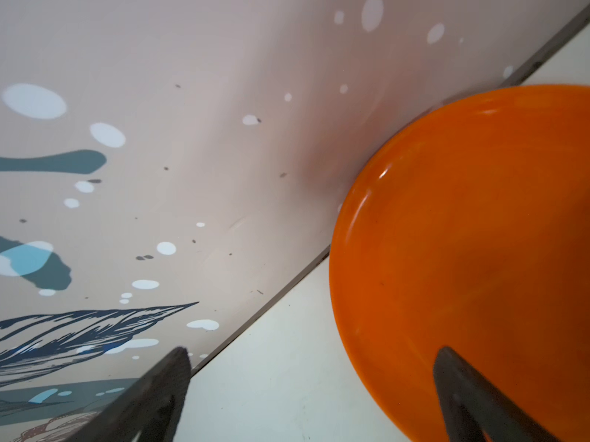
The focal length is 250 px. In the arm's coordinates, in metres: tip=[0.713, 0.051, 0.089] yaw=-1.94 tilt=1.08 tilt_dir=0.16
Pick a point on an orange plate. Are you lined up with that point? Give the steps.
Orange plate: at (515, 249)
Where the gripper would land, going straight down: (378, 350)
Offset right in the image ~ 0.067 m
Offset up in the image ~ 0.039 m
Image right, in the arm's axes = (cos(yaw), sin(yaw)) = (cos(-1.94), sin(-1.94)) = (-0.361, -0.933)
Image up, in the arm's axes = (-sin(yaw), cos(yaw)) = (0.933, -0.361)
Move = offset right * image right + offset up * image up = 0.067 * (-0.361, -0.933) + 0.039 * (0.933, -0.361) = (0.012, -0.077) m
Goal = tip + move = (0.713, 0.051) + (0.012, -0.077) = (0.725, -0.026) m
Distance to move = sqrt(0.012**2 + (-0.077)**2) = 0.078 m
Lined up (within 0.02 m)? 0.078 >= 0.02, so no
